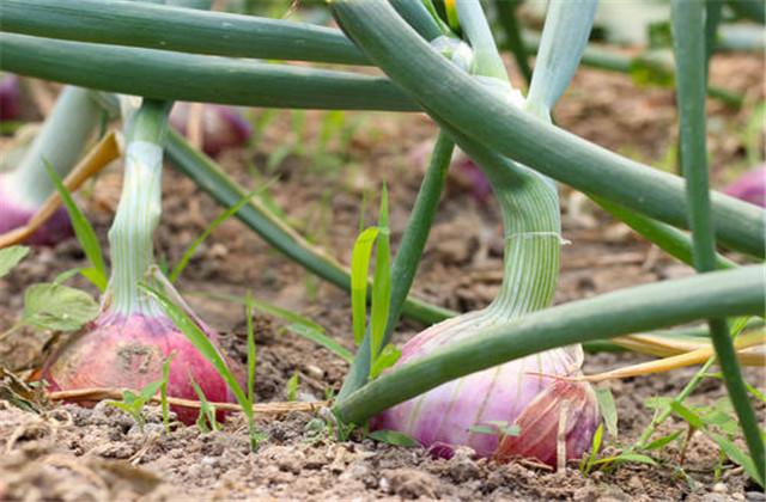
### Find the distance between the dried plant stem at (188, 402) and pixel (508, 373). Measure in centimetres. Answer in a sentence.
From the dried plant stem at (188, 402) to pixel (508, 373) it is 11.0 cm.

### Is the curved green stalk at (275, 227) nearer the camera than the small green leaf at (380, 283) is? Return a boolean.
false

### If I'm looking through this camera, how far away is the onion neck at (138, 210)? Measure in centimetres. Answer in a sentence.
The camera is separated from the onion neck at (138, 210) by 68.3 cm.

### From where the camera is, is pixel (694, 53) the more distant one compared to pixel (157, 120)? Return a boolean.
false

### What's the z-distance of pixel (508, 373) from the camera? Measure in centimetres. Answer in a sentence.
The distance from the camera to pixel (508, 373) comes out to 61.6 cm.

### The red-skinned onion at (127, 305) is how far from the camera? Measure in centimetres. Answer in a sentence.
The estimated depth of the red-skinned onion at (127, 305) from the camera is 67.2 cm.

